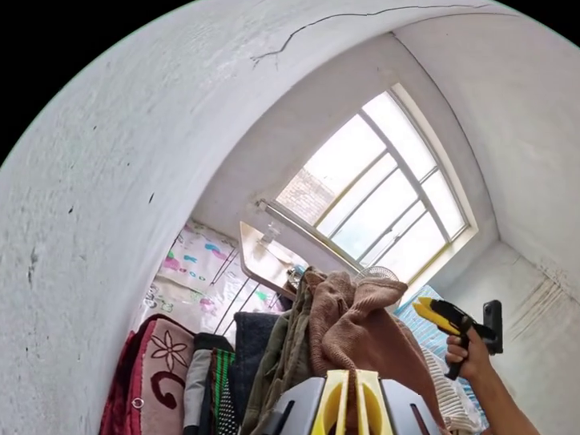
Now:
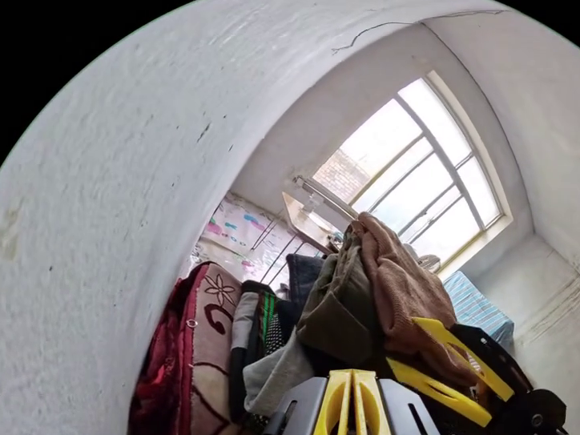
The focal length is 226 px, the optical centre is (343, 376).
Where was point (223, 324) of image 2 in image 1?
[173, 394]
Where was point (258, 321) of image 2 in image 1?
[210, 390]
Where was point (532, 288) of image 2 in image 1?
[501, 296]
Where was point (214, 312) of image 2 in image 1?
[162, 381]
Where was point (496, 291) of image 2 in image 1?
[465, 301]
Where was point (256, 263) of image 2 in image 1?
[216, 300]
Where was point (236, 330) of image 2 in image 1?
[188, 402]
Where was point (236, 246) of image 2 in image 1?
[195, 282]
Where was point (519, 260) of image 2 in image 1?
[486, 269]
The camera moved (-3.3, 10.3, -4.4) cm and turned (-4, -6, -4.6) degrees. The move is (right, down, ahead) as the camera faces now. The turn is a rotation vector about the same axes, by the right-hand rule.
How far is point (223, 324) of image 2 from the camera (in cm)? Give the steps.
In image 1: (173, 394)
Lens distortion: too large to triangulate
Estimated depth: about 47.5 cm
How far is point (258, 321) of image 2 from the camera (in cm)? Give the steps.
In image 1: (210, 390)
Lens distortion: too large to triangulate
Estimated depth: about 48.4 cm
